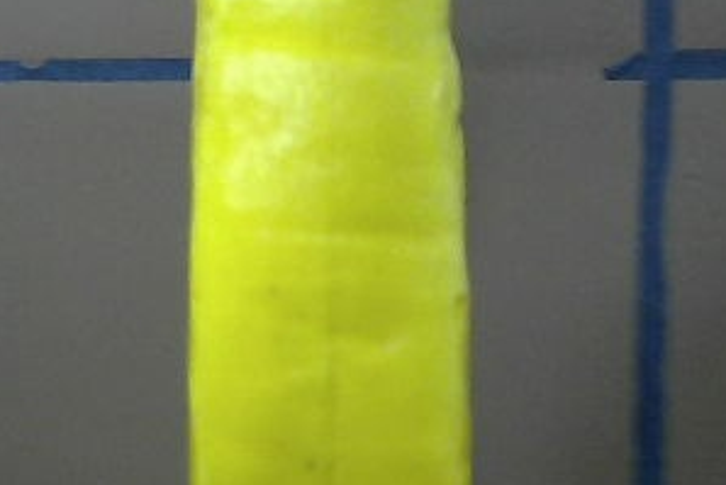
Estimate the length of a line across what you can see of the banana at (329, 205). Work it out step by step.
Real size ≈ 3.4 cm
Opposite edges: (193, 205), (464, 205)
Size in the image = 464 - 193 = 271 px
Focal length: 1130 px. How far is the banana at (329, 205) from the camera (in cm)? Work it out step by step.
Distance = focal length · real size / size in the image = 1130 · 3.4 / 271 = 14.2 cm
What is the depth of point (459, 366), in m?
0.139
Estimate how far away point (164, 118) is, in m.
0.475
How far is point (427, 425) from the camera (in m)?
0.134
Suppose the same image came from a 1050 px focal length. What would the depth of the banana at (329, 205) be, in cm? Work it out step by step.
Distance = focal length · real size / size in the image = 1050 · 3.4 / 271 = 13.2 cm
